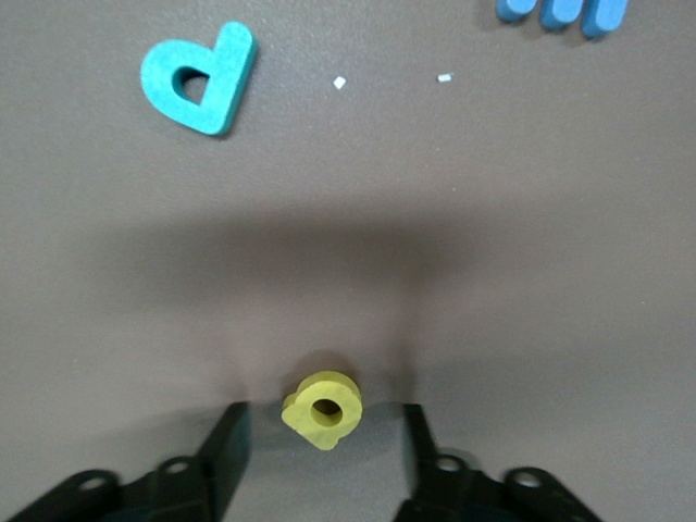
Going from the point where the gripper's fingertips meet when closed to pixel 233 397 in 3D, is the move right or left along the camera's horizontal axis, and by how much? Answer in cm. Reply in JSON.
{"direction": "left", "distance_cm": 3.2}

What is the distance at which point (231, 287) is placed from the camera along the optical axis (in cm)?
14.0

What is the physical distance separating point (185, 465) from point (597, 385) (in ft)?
0.492

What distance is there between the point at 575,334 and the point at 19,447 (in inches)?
8.04

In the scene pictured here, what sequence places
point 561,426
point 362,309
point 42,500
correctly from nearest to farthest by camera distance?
point 42,500 < point 362,309 < point 561,426

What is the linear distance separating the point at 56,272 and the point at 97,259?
1.4cm

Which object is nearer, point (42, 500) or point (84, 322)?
point (42, 500)

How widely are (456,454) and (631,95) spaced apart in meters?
0.142

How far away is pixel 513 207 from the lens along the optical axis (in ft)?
0.467

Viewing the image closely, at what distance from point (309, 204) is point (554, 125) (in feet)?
0.275

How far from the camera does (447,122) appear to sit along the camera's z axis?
13.3 cm

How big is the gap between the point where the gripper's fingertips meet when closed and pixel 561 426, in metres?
0.094

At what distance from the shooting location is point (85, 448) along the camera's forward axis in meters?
0.149

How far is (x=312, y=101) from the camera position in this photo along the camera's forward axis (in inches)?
5.03

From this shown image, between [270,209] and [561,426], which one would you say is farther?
[561,426]

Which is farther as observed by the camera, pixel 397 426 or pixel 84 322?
pixel 397 426

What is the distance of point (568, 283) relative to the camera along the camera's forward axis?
0.496ft

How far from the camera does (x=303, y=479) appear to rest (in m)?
0.161

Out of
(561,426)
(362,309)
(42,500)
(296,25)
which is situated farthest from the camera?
(561,426)

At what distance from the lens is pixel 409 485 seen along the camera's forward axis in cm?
13.4

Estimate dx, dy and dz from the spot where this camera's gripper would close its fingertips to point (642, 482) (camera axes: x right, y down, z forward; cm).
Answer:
(13.4, 3.0, 1.3)

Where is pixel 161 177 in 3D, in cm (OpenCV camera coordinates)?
(-5.8, -2.7, 12.9)

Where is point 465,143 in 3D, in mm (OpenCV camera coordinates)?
(37, -40, 135)

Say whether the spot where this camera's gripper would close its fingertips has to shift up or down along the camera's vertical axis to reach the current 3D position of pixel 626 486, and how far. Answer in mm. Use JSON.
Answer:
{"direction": "down", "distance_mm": 32}

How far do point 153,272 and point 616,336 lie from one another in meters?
0.168

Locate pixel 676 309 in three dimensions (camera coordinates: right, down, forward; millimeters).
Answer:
(124, 17, 158)

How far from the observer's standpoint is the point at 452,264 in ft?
0.477
